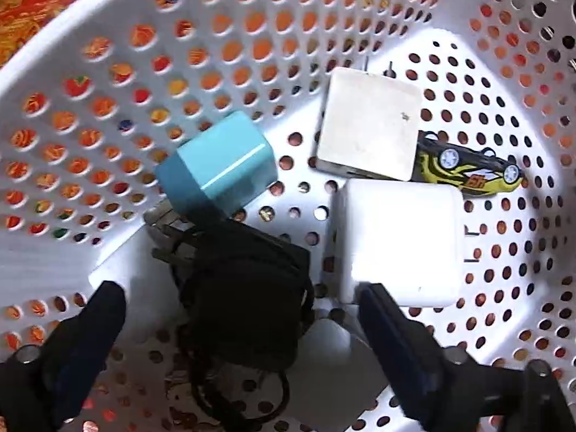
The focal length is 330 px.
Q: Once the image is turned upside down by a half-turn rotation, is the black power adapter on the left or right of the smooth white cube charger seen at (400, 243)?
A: right
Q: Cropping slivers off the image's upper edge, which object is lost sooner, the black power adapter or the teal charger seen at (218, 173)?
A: the teal charger
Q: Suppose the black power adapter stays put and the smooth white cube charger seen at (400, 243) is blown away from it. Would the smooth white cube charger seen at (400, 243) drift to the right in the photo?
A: yes
